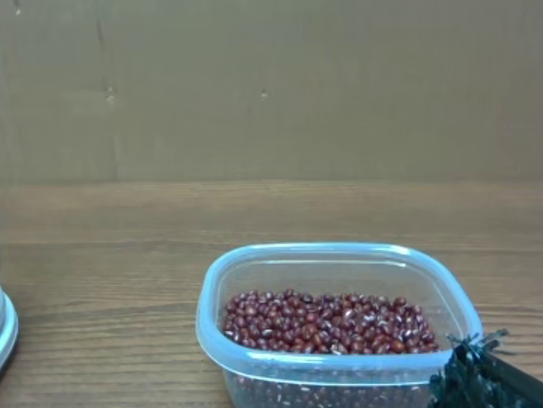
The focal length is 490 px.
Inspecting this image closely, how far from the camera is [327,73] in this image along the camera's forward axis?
587 millimetres

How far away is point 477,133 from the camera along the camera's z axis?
0.63 meters

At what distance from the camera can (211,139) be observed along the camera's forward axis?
0.62 metres

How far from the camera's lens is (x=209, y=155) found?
627 mm

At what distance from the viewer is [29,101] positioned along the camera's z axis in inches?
23.02

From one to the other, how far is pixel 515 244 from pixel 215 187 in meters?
0.33

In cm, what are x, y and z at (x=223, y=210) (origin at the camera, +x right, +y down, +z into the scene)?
(-5.7, 0.7, 56.0)

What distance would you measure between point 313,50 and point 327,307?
347 millimetres

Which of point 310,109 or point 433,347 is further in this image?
point 310,109

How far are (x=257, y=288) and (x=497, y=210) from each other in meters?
0.34

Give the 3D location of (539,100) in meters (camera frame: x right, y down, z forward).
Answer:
(0.312, -0.123, 0.612)

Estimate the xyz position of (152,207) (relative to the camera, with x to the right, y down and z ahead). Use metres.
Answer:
(-0.141, 0.004, 0.566)

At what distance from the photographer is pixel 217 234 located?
513 millimetres

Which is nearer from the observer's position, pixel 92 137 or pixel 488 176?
pixel 92 137

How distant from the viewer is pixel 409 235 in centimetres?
51.6

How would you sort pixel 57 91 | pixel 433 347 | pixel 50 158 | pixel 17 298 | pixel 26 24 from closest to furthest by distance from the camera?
pixel 433 347 → pixel 17 298 → pixel 26 24 → pixel 57 91 → pixel 50 158

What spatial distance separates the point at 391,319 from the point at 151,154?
400 mm

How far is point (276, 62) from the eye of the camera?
1.899 feet

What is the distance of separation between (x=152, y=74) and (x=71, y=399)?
0.39m

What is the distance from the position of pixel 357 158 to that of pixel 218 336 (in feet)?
1.36

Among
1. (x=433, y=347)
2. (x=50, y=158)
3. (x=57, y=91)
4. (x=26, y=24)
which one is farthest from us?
(x=50, y=158)

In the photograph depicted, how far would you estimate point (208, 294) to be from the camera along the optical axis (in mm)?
301

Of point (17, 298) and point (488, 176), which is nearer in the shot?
point (17, 298)
